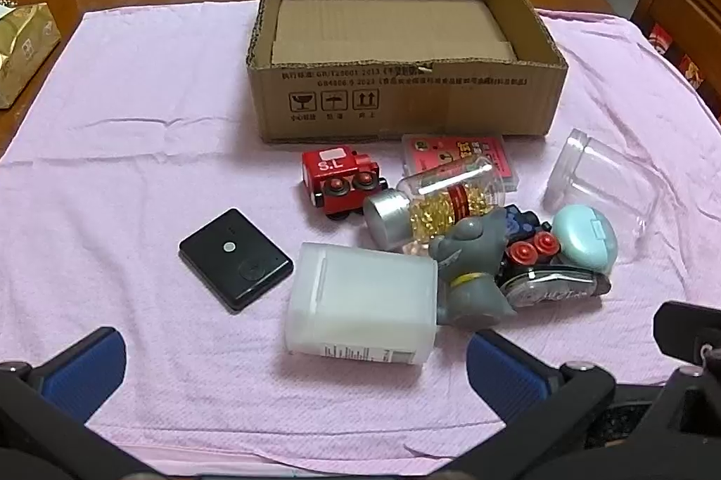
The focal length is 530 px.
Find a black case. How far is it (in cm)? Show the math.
Location: (242, 270)
Edges: (206, 284), (262, 233)
Apparent size = √((262 − 206)² + (284 − 233)²) = 76 px
Physical size ≈ 5.2 cm
Distance = focal length × physical size ÷ apparent size = 530 × 5.2 ÷ 76 = 36.3 cm
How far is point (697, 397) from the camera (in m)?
0.071
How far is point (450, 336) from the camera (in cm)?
30.9
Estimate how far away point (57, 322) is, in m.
0.324
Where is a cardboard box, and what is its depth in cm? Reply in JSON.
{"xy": [367, 42], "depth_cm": 49.9}
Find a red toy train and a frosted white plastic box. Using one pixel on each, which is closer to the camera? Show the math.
Red toy train: at (340, 176), depth ≈ 36.7 cm
Frosted white plastic box: at (367, 306), depth ≈ 28.3 cm
Depths: 28.3 < 36.7
Answer: frosted white plastic box
